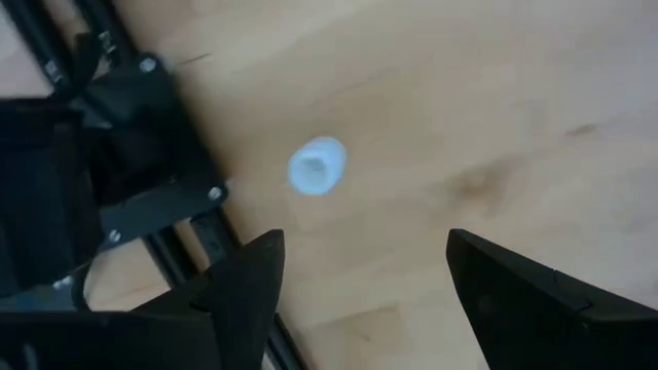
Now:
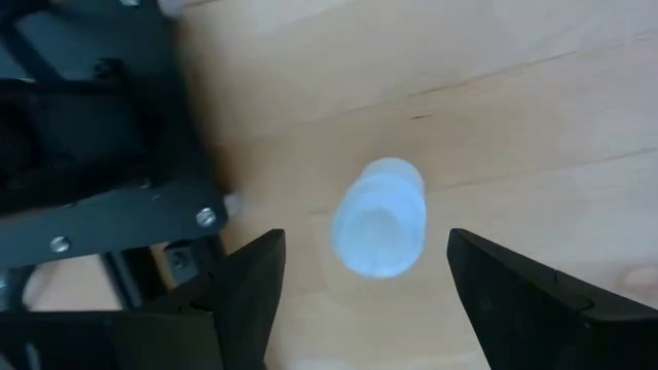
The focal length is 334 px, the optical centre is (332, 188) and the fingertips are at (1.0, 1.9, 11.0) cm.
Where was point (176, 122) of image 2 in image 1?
[186, 137]
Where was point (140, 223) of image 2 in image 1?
[170, 208]
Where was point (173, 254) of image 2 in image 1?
[196, 223]
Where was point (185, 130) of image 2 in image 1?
[193, 141]
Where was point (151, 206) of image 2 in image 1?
[177, 193]
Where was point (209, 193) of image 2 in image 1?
[214, 180]
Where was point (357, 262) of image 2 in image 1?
[312, 189]
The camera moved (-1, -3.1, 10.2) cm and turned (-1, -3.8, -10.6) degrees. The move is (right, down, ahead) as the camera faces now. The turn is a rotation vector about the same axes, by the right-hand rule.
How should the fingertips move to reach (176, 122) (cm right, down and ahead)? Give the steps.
Same point in image 1: (186, 137)
Lens distortion: small
Corrected for the turn = (186, 137) rotated by (1, 3.8, 10.6) degrees = (223, 109)
Disparity in x = 223 - 176 = 47 px
Pixels from centre = 223 - 332 = -109 px
Depth = (focal length · move right - pixels from centre · move ahead) / disparity = (334 · (-1) - (-109) · 10.2) / 47 = (-334 - (-1111.8)) / 47 = 777.8 / 47 = 16.5 cm
Right of the camera = (x - centre x) · depth / focal length = (176 - 332) · 16.5 / 334 = -7.7 cm
Down from the camera = (y - centre y) · depth / focal length = (122 - 188) · 16.5 / 334 = -3.3 cm
From the fingertips = (right, down, depth) - fingertips = (-7.7, -3.3, 16.5) - (1.0, 1.9, 11.0) = (-8.7, -5.2, 5.5) cm
Between the fingers? no
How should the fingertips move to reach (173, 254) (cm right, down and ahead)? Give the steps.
Same point in image 1: (196, 223)
Lens distortion: small
Corrected for the turn = (196, 223) rotated by (1, 3.8, 10.6) degrees = (218, 193)
Disparity in y = 193 - 254 = -61 px
Pixels from centre = 193 - 188 = 5 px
Depth = (focal length · move down - pixels from centre · move ahead) / disparity = (334 · (-3.1) - 5 · 10.2) / (-61) = (-1035.4 - 51) / (-61) = -1086.4 / (-61) = 17.8 cm
Right of the camera = (x - centre x) · depth / focal length = (173 - 332) · 17.8 / 334 = -8.5 cm
Down from the camera = (y - centre y) · depth / focal length = (254 - 188) · 17.8 / 334 = 3.5 cm
From the fingertips = (right, down, depth) - fingertips = (-8.5, 3.5, 17.8) - (1.0, 1.9, 11.0) = (-9.5, 1.6, 6.8) cm
Between the fingers? no
